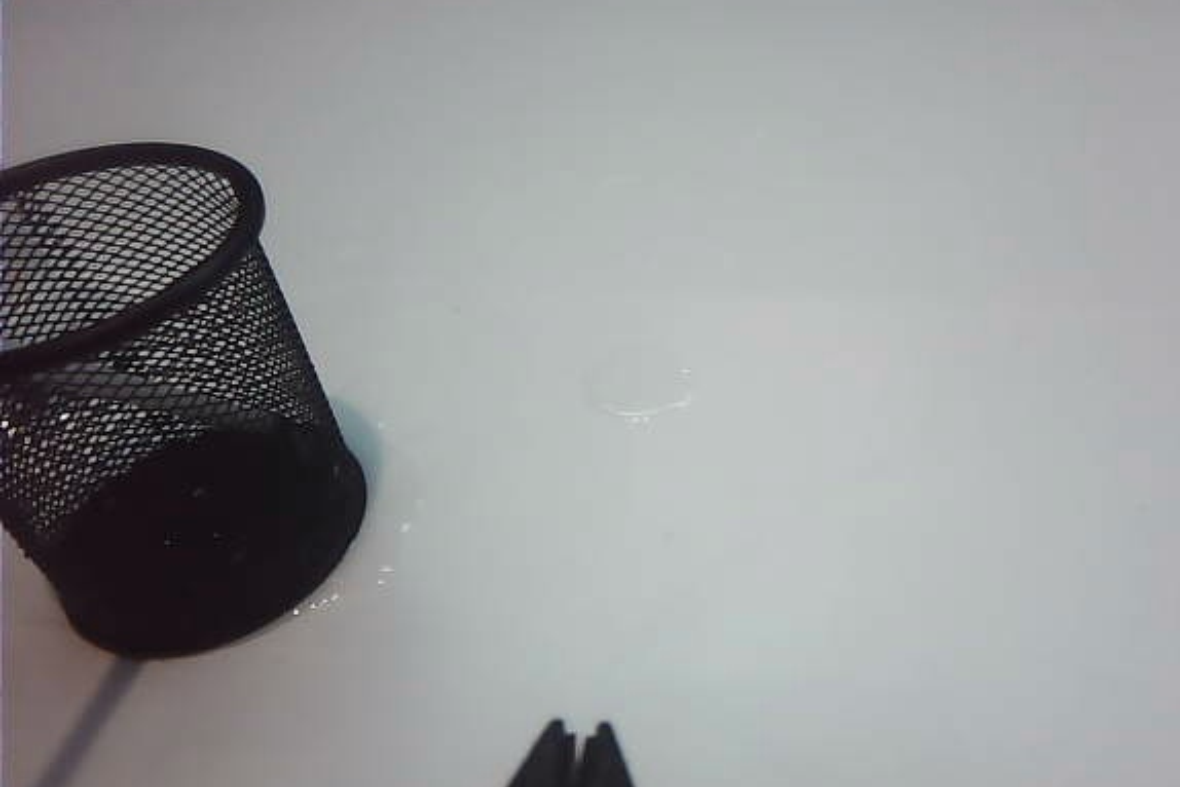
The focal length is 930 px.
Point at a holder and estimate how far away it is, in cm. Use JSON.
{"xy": [169, 422], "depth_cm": 20.5}
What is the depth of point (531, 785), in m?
0.086
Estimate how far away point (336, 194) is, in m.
0.410
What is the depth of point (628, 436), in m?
0.286
